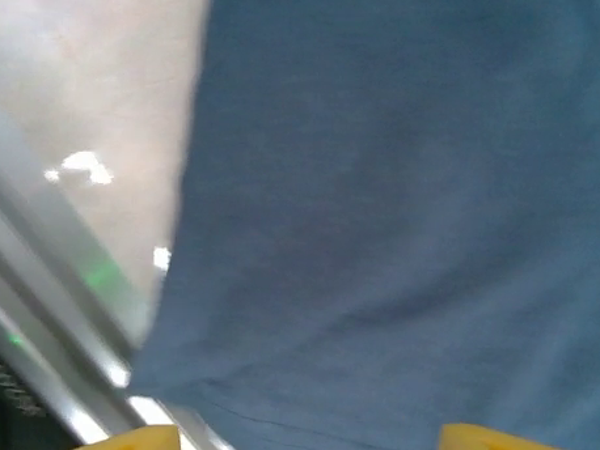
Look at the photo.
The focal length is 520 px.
Question: i need the depth for the point at <410, 374>
Answer: 163 mm or so.

Question: Guess how far the t-shirt at pixel <444, 204> is from the lens.
Answer: 154 mm.

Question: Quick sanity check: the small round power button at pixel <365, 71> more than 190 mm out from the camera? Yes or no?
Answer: The camera can't see the small round power button from here.

Question: Locate a rail and estimate the distance from the camera (mm).
Answer: <25, 322>, 158 mm

